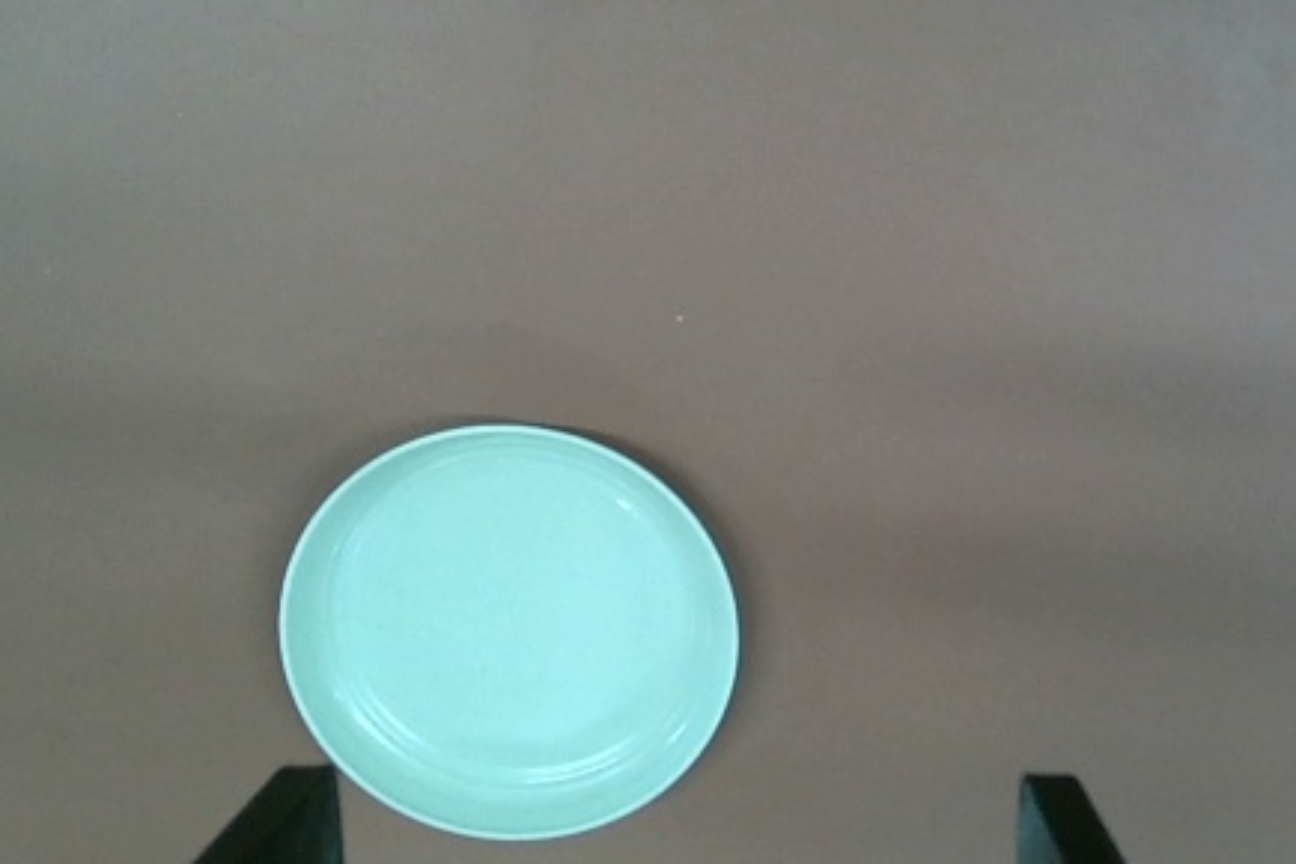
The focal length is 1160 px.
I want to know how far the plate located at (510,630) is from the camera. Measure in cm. 52.3 cm
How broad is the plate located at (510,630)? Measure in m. 0.198 m
